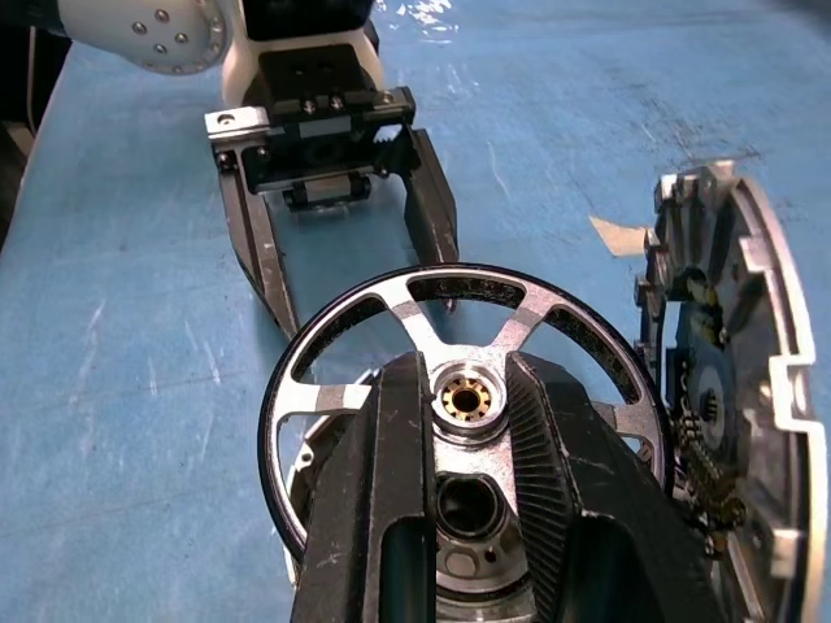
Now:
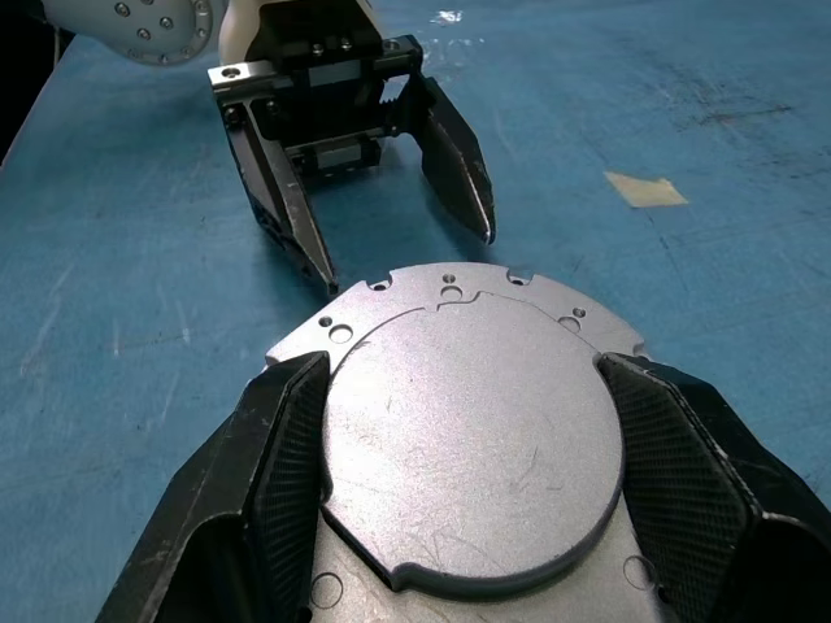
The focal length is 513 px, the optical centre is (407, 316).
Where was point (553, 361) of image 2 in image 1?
hidden
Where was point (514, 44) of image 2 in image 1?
[510, 70]
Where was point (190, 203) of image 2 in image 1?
[208, 238]
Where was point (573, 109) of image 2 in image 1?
[563, 147]
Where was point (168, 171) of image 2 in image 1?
[184, 203]
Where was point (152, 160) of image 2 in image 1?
[168, 190]
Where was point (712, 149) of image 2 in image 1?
hidden
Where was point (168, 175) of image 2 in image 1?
[184, 207]
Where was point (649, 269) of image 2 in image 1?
[625, 318]
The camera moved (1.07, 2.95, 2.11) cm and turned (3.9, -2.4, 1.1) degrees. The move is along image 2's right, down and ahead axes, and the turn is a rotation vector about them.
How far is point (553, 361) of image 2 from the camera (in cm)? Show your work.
Match in image 1: hidden, so can't triangulate
Depth by eye ≈ 10.0 cm
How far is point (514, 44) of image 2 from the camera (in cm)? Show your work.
Match in image 1: (510, 70)
Lens distortion: small
With the camera's turn undone = (510, 70) rotated by (-3.9, 2.4, -1.1) degrees = (525, 108)
Shift in y = 108 - 44 = 64 px
Pixels from centre = 108 - 316 = -208 px
Depth = (focal length × move down - pixels from centre × move ahead) / shift = (513 × 2.95 - (-208) × 2.11) / 64 = (1513.35 - (-438.88)) / 64 = 1952.23 / 64 = 30.5 cm
